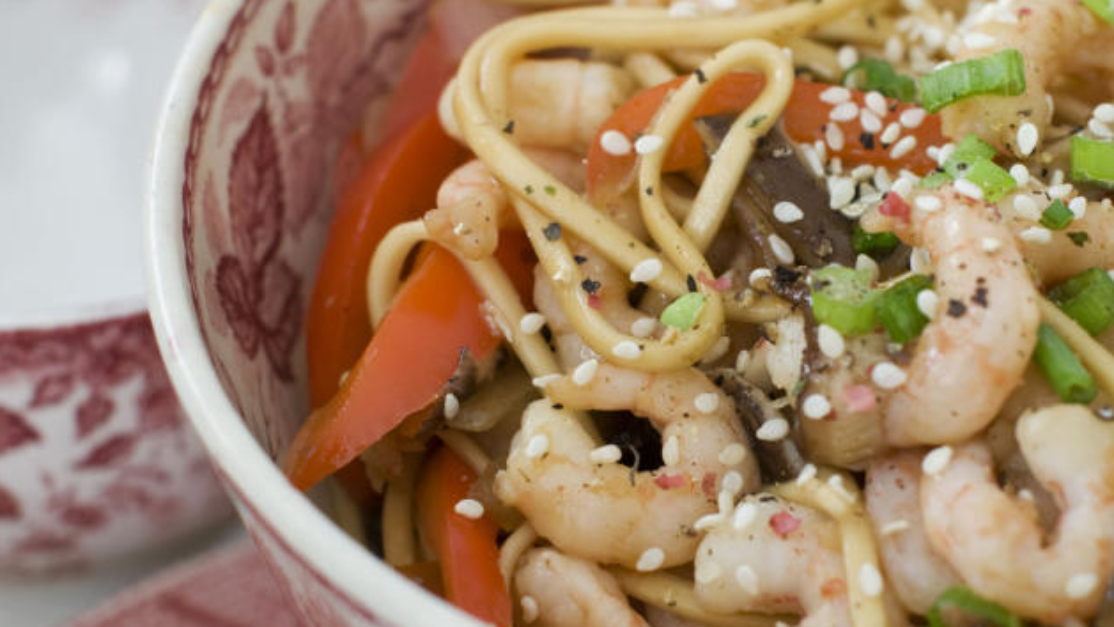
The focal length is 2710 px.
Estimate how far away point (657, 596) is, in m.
0.307
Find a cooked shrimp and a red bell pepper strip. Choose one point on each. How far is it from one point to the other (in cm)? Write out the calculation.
Cooked shrimp: pixel (1081, 69), depth: about 33.9 cm
Red bell pepper strip: pixel (737, 100), depth: about 33.2 cm
Offset across the image: about 4.3 cm
Depth offset = 33.9 - 33.2 = 0.7 cm
Total distance = sqrt(offset across the image^2 + depth offset^2) = sqrt(4.3^2 + 0.7^2) = 4.4 cm
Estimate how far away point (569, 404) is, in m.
0.309
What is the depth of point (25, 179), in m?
0.481
